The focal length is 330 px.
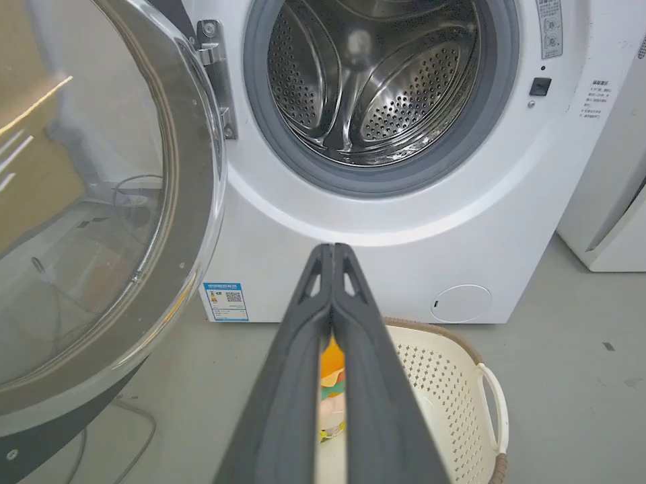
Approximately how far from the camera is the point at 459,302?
24.73 inches

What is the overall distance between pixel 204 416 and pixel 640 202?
3.213ft

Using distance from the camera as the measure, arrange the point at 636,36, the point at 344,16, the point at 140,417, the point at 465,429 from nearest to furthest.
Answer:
the point at 636,36 → the point at 465,429 → the point at 140,417 → the point at 344,16

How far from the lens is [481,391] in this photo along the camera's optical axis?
439mm

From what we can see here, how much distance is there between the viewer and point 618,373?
601 millimetres

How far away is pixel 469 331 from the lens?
2.271 ft

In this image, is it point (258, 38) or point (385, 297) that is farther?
point (385, 297)

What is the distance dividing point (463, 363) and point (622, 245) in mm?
597

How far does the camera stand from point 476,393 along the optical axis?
0.453 metres

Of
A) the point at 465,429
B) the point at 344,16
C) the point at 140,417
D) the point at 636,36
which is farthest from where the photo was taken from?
the point at 344,16

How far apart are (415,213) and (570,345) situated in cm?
46.9

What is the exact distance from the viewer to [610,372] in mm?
604

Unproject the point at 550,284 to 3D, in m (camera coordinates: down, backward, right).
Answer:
(0.108, -0.793, 0.570)

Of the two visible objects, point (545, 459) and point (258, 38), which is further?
point (545, 459)

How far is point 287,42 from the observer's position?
705 mm

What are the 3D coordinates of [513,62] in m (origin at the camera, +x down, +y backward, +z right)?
(-0.224, -0.384, 0.235)

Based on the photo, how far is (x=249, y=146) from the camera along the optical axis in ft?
1.551

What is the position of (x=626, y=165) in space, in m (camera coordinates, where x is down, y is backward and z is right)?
(-0.172, -0.678, 0.678)

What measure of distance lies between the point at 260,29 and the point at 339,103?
0.427 metres

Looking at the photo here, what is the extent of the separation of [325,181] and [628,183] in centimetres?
70.7

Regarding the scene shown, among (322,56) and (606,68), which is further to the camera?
(322,56)

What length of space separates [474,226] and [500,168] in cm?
9.8

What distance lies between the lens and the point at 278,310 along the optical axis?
0.658 meters
